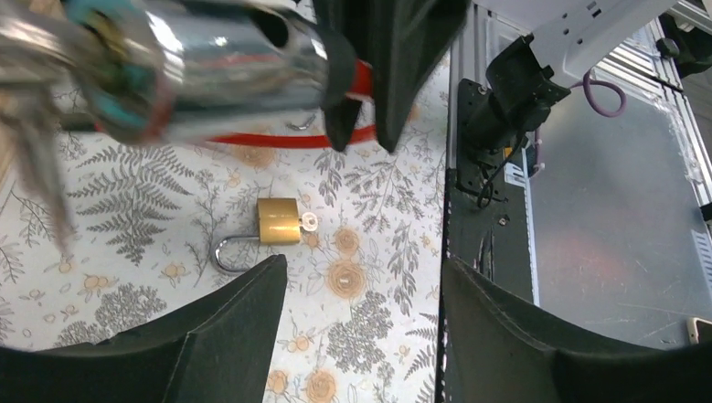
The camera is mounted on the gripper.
How much distance separates the camera from the spot at pixel (x=483, y=122)?
(a) 34 cm (b) 51 cm (c) 76 cm
=> b
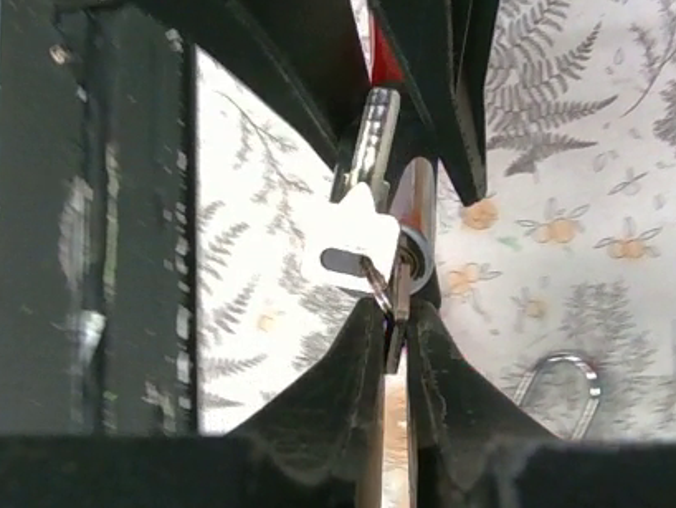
How much distance separates the camera from the spot at pixel (x=579, y=215)?
(a) 22 cm (b) 36 cm (c) 57 cm
=> b
